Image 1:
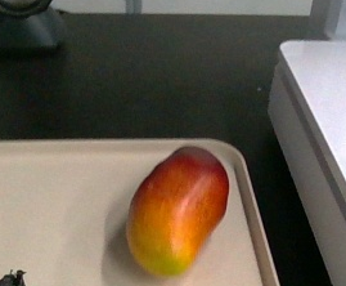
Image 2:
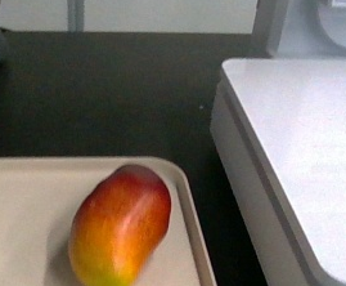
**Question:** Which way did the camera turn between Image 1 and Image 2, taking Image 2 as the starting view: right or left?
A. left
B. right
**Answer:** A

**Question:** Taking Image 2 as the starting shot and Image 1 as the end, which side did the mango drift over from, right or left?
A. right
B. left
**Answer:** B

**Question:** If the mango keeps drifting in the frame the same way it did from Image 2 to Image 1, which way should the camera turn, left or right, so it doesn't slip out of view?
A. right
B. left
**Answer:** A

